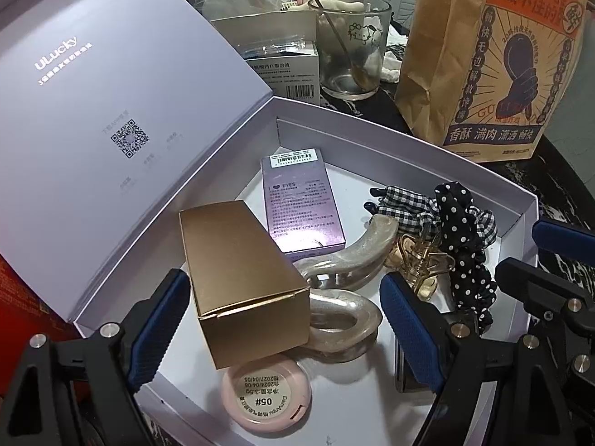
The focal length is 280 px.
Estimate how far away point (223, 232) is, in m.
0.147
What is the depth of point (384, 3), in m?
0.232
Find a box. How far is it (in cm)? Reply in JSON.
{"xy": [252, 298], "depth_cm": 10.0}
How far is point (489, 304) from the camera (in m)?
0.129
